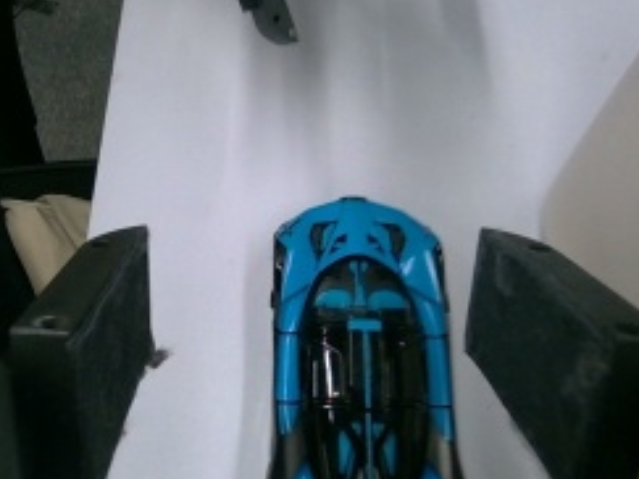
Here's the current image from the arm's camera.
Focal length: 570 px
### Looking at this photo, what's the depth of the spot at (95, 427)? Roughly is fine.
The depth is 0.07 m.

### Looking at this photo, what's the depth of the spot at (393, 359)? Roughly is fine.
The depth is 0.20 m.

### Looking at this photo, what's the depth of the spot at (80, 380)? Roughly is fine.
The depth is 0.07 m.

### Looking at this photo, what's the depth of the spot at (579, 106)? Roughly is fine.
The depth is 0.29 m.

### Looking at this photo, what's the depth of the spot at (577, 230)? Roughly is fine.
The depth is 0.23 m.

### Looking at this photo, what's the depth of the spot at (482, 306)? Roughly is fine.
The depth is 0.10 m.

